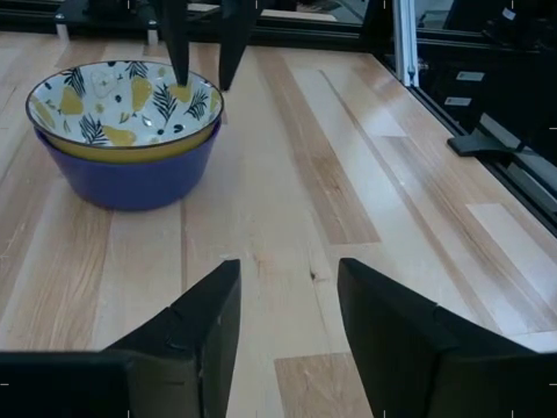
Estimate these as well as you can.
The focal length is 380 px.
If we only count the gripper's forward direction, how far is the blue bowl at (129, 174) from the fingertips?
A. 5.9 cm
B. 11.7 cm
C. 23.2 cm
B
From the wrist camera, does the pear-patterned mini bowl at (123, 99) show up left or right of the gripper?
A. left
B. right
A
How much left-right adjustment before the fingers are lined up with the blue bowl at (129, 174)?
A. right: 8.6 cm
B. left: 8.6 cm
B
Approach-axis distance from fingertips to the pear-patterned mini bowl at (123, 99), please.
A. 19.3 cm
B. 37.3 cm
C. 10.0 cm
A
